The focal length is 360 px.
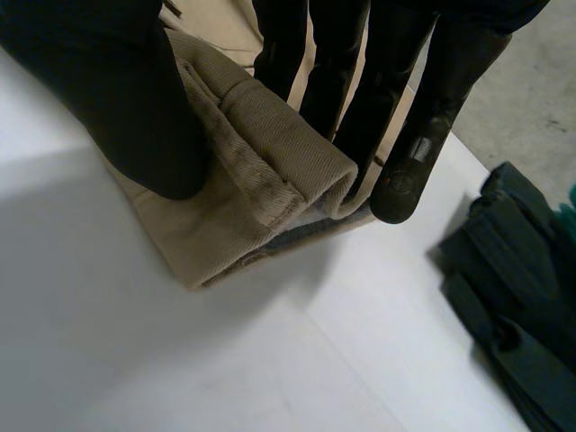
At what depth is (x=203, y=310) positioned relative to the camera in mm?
120

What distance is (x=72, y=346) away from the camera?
0.306 feet

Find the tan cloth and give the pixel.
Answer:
[261, 179]

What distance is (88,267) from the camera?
106mm

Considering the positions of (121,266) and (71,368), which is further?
(121,266)

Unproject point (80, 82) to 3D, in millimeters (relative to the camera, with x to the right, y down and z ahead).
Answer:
(-38, -25, 66)

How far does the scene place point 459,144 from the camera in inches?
21.91

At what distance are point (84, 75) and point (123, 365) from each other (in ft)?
0.248

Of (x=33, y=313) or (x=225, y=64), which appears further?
(x=225, y=64)

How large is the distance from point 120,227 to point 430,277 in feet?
0.611

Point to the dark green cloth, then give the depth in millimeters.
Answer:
(513,307), 195 millimeters

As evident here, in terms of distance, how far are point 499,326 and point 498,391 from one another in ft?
0.116

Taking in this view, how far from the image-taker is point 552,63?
1.620ft

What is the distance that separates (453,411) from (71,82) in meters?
0.194

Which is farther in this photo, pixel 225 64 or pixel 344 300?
pixel 344 300

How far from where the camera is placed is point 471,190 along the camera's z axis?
16.33 inches

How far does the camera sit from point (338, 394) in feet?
0.435

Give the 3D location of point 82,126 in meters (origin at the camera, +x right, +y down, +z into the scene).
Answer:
(-0.078, -0.033, 0.135)

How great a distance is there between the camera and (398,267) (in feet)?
0.687
